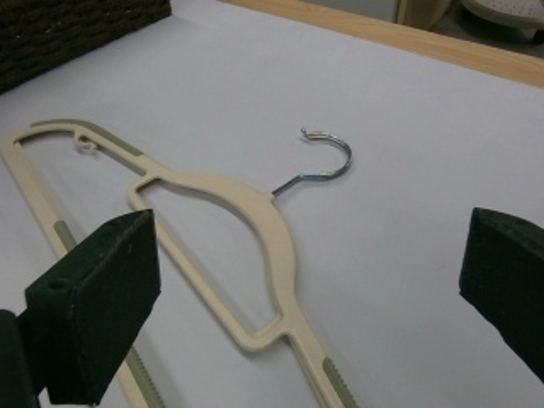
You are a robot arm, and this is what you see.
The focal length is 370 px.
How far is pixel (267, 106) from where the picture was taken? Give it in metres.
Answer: 0.328 metres.
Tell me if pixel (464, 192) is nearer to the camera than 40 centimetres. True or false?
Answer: True.
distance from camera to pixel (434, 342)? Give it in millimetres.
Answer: 184 millimetres.
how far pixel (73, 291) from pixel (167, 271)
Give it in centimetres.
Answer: 16.7 centimetres.
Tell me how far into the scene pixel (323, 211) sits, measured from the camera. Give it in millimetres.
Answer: 245 millimetres.
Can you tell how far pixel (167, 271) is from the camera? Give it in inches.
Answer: 8.8 inches.
